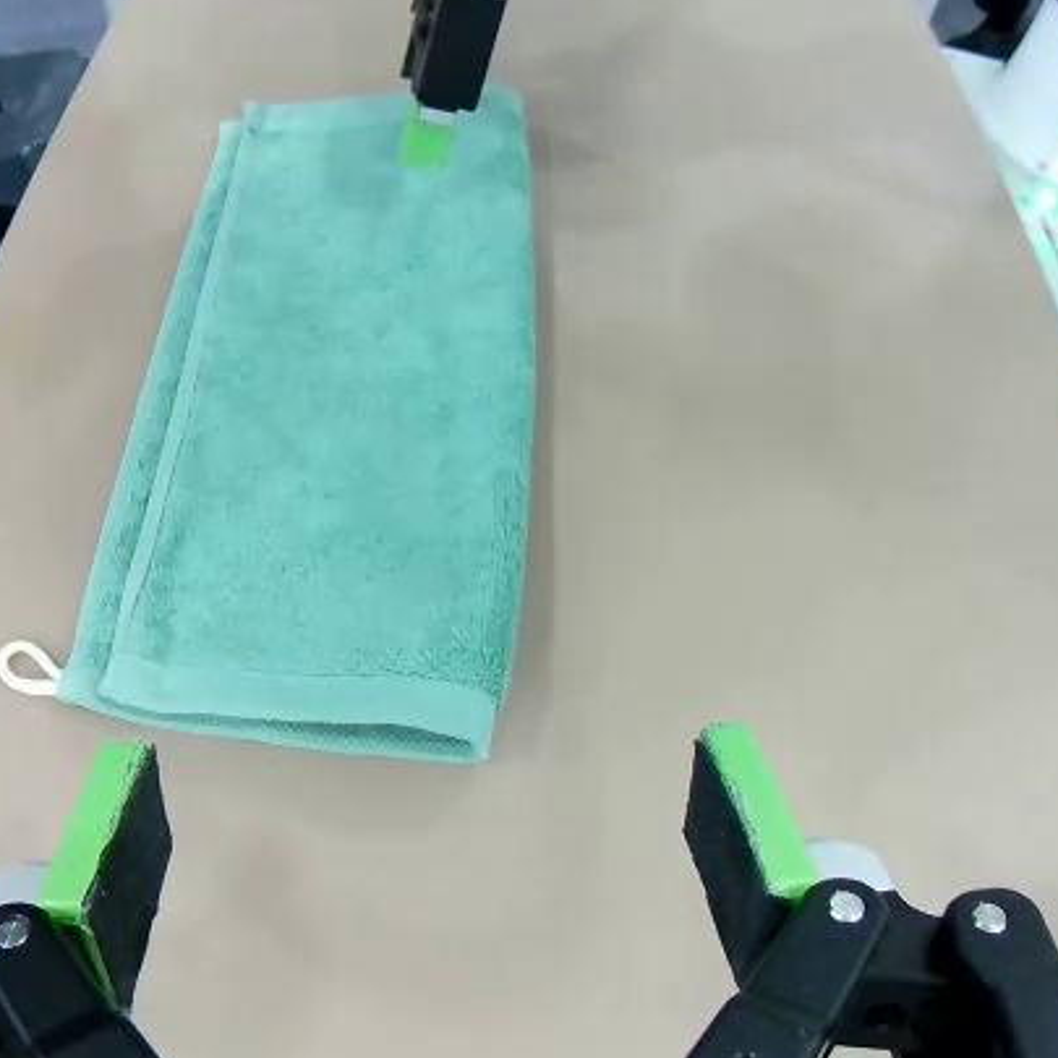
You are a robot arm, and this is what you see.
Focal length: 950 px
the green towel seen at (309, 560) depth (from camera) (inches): 15.0
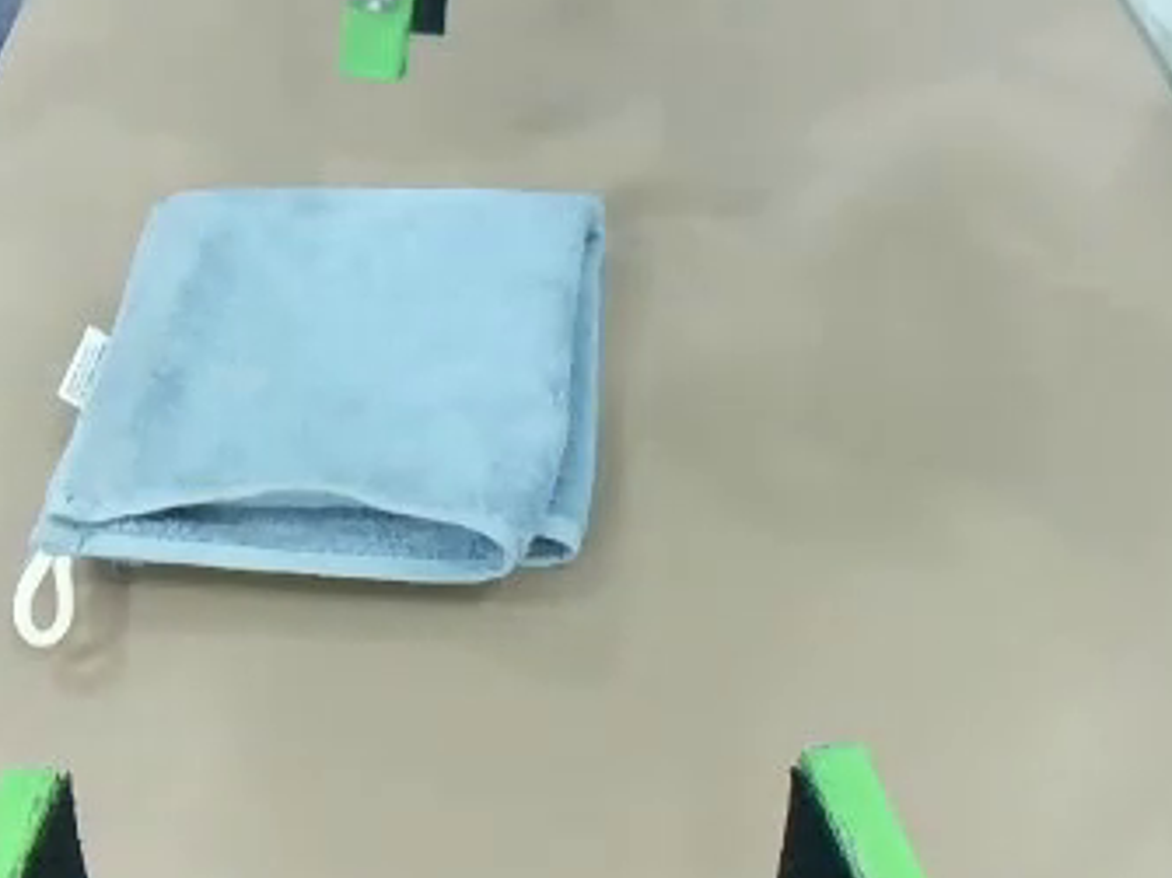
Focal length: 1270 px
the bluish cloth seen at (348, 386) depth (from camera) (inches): 18.2
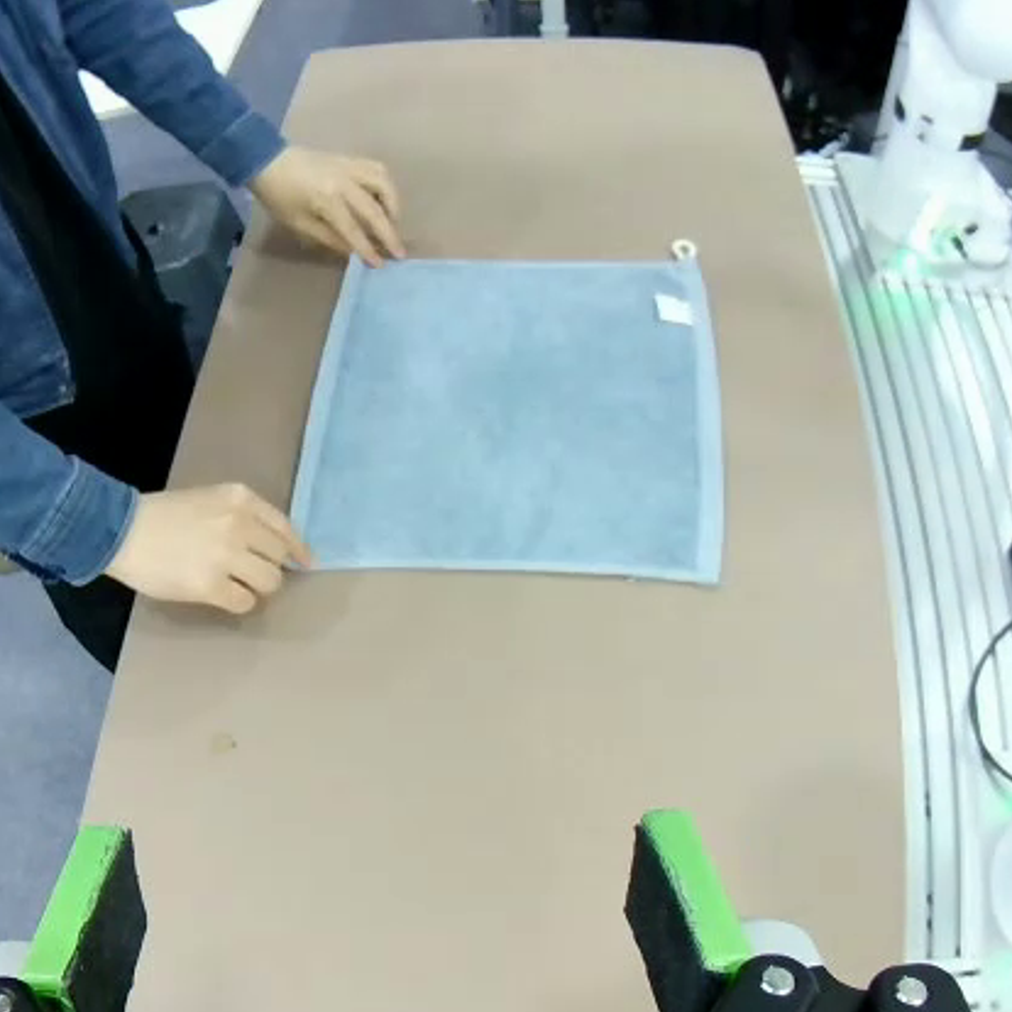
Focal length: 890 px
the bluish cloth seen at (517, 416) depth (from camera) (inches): 28.6
